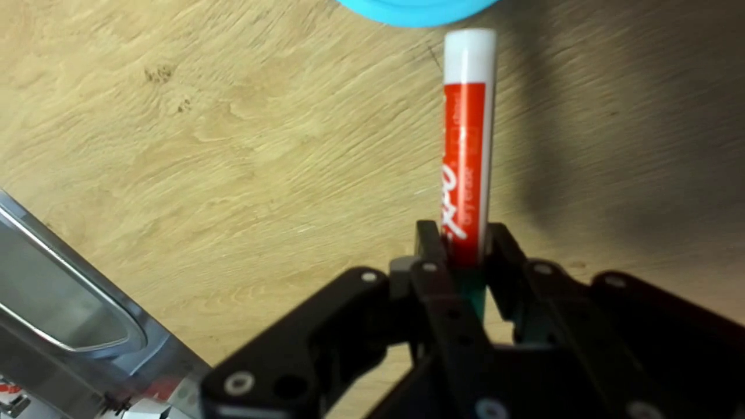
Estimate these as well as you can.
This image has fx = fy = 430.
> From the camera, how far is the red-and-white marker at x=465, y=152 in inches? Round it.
6 inches
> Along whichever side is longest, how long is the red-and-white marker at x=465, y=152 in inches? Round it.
3 inches
